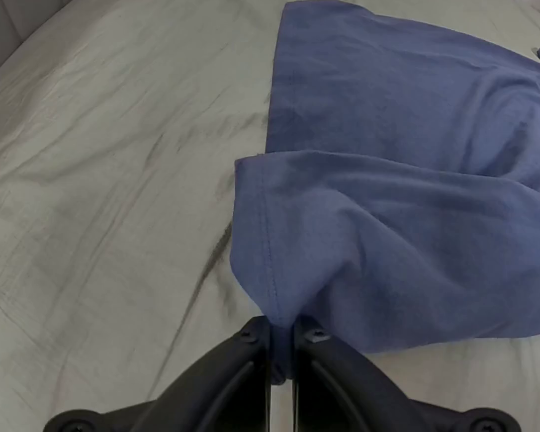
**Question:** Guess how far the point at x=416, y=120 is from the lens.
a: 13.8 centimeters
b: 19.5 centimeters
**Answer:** b

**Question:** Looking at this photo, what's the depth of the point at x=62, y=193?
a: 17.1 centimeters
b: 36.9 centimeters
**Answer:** a

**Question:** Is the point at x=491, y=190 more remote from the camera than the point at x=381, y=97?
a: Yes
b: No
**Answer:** b

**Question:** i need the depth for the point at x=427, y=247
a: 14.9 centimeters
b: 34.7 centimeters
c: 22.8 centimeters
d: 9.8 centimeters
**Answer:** a

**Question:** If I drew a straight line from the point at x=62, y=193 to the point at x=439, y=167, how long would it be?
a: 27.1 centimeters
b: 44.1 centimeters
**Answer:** a

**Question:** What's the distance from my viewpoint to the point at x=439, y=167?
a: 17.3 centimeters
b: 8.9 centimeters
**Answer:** a

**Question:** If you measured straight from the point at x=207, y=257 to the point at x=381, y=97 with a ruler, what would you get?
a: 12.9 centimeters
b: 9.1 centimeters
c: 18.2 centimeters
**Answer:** c

